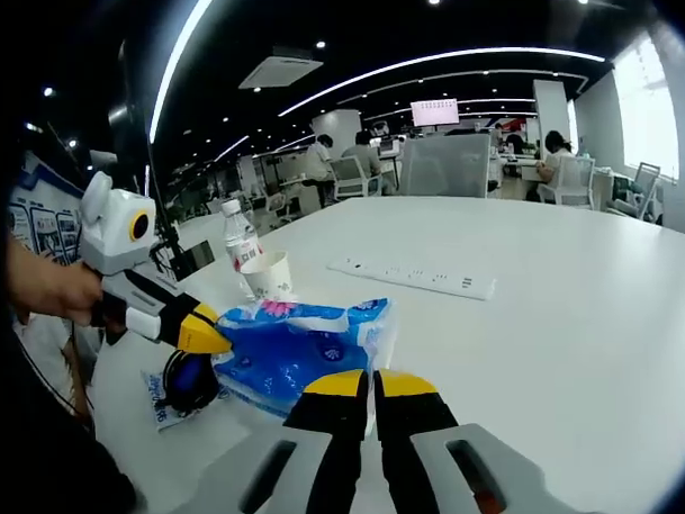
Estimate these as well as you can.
Tell me the distance between the surface at x=271, y=146 and the surface at x=499, y=388. Give it in inches. Return JSON.
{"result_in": 248.2}
Give me the range from the camera to the surface at x=205, y=280. Give it in inches. Return JSON.
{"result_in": 22.3}
depth of the surface at x=407, y=80
Give it in inches. Return JSON.
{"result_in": 145.3}
How far away from the viewer does the surface at x=271, y=146 sit, in inches? Return JSON.
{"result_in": 212.2}
From the camera, how far is the surface at x=349, y=201, in inches? Return JSON.
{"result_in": 41.5}
Range to the surface at x=499, y=271, in inches? Return JSON.
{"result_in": 13.2}
From this vantage point, how far off is the surface at x=200, y=328, in inches? Return JSON.
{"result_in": 6.6}
